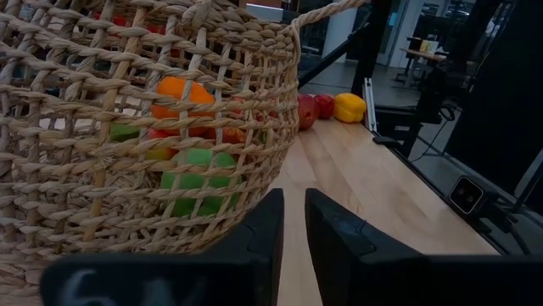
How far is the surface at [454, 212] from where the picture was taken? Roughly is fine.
About 40 cm.

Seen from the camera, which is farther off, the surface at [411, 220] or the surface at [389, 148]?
The surface at [389, 148].

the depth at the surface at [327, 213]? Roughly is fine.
About 8 cm.

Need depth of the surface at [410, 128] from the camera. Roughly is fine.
About 77 cm.

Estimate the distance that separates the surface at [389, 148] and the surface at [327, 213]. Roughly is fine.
About 57 cm.

